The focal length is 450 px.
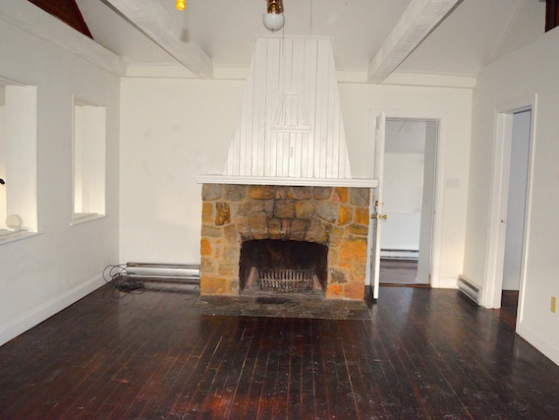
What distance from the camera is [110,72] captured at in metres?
4.83

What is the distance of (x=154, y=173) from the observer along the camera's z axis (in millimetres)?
5184

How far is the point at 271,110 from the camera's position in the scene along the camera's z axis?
169 inches

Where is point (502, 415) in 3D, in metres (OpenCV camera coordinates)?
(1.24, 1.14, 2.49)

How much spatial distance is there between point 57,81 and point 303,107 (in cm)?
219

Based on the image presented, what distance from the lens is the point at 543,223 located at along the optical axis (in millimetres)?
3432

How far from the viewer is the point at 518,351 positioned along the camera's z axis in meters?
3.40

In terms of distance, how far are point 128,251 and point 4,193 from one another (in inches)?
55.5

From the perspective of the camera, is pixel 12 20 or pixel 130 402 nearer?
pixel 130 402

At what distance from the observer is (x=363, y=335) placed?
3641 millimetres

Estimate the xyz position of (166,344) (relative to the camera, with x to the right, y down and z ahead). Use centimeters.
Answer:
(-85, 101, 337)

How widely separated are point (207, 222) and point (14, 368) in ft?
6.78

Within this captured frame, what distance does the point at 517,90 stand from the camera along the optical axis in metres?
3.97

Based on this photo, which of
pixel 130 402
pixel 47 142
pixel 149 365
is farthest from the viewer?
pixel 47 142

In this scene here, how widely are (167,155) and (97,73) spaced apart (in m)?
1.12

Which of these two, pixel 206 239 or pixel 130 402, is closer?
pixel 130 402

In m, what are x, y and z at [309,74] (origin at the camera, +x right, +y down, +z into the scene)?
(0.29, -1.31, 4.32)

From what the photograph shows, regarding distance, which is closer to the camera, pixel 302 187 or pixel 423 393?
pixel 423 393

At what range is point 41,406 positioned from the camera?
2.46 meters

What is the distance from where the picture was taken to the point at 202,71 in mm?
4696

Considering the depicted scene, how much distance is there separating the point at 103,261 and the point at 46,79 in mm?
2032

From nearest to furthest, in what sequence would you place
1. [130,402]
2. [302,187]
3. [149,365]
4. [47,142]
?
[130,402]
[149,365]
[47,142]
[302,187]

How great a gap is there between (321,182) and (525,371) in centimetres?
219
